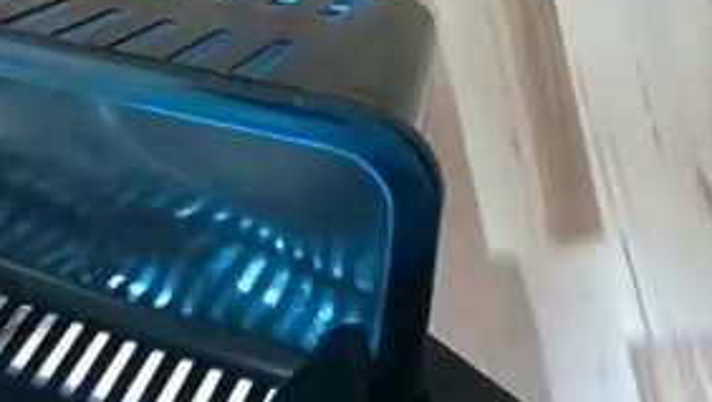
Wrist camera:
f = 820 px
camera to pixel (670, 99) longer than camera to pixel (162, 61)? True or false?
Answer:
True.
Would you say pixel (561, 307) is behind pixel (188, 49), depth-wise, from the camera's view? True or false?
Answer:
True.
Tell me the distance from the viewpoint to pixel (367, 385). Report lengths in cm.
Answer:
Roughly 8.6 centimeters.
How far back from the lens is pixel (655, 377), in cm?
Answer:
Roughly 31.2 centimeters.
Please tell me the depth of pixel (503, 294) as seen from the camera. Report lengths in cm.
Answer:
Roughly 33.0 centimeters.
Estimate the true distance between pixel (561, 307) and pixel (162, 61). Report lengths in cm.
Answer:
Roughly 26.3 centimeters.
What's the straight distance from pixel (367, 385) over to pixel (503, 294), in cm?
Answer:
Roughly 25.1 centimeters.
